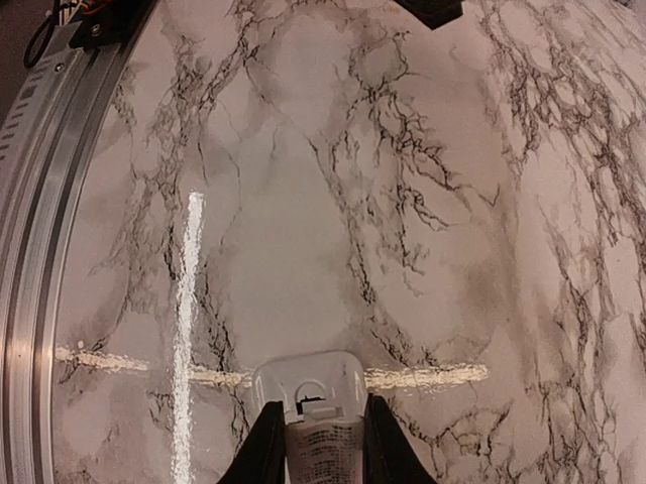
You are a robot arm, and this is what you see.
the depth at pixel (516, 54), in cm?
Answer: 24
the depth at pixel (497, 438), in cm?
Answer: 14
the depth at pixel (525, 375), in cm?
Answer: 15
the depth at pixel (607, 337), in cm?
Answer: 16
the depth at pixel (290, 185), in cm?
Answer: 19
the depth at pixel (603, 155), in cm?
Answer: 21
